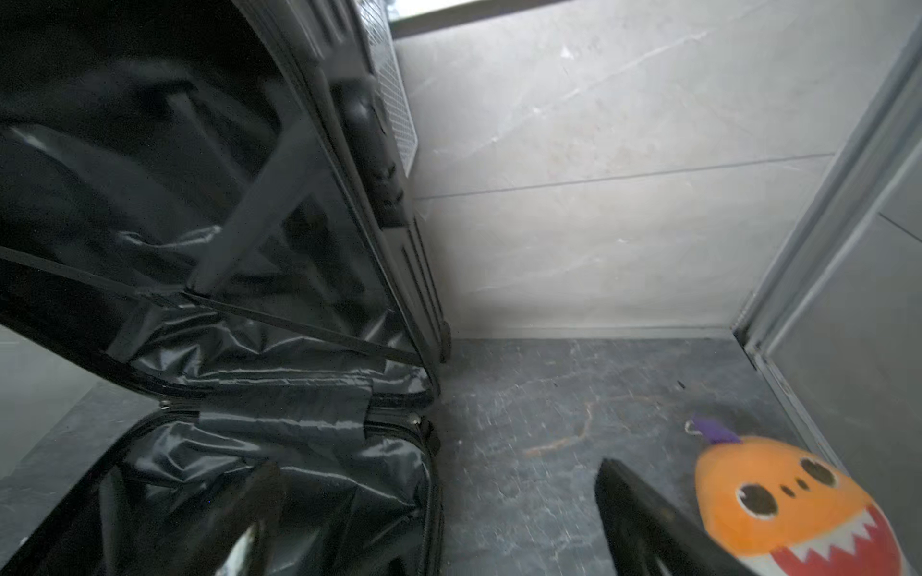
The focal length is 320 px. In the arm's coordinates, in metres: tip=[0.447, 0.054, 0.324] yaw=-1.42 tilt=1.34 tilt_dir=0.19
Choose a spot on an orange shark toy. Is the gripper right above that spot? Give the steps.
Orange shark toy: pixel (793, 504)
Going straight down, the gripper lands: below the image
Offset right in the image ~ 0.233 m
Offset up in the image ~ 0.053 m
Image right, in the arm's axes = (cos(yaw), sin(yaw)) = (cos(-1.42), sin(-1.42)) = (0.150, -0.989)
Image up, in the arm's axes = (-sin(yaw), cos(yaw)) = (0.989, 0.150)
Move = offset right * image right + offset up * image up = 0.233 * (0.150, -0.989) + 0.053 * (0.989, 0.150) = (0.087, -0.222) m
Target = tip + move = (0.447, 0.054) + (0.087, -0.222) = (0.534, -0.168) m
Length of the move = sqrt(0.087**2 + (-0.222)**2) = 0.238 m
Lined up (within 0.02 m)? 0.238 >= 0.02, so no
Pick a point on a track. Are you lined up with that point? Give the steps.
Track: pixel (434, 520)
Going straight down, the gripper lands: below the image
Offset right in the image ~ -0.048 m
Offset up in the image ~ 0.055 m
Image right, in the arm's axes = (cos(yaw), sin(yaw)) = (cos(-1.42), sin(-1.42)) = (0.150, -0.989)
Image up, in the arm's axes = (-sin(yaw), cos(yaw)) = (0.989, 0.150)
Move = offset right * image right + offset up * image up = -0.048 * (0.150, -0.989) + 0.055 * (0.989, 0.150) = (0.047, 0.056) m
Target = tip + move = (0.447, 0.054) + (0.047, 0.056) = (0.494, 0.110) m
Length of the move = sqrt(0.047**2 + 0.056**2) = 0.073 m
Lined up (within 0.02 m)? 0.073 >= 0.02, so no
